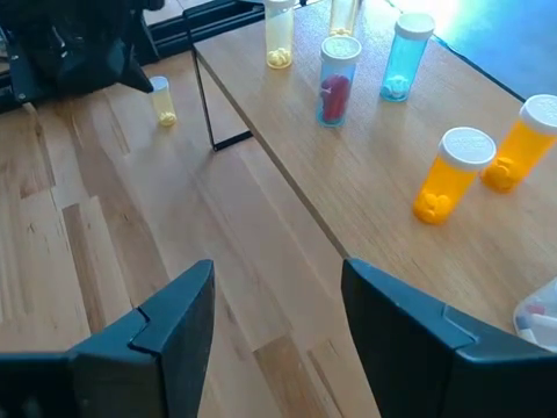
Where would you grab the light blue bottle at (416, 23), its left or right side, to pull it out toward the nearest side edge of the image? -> Right
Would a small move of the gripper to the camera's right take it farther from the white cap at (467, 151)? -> No
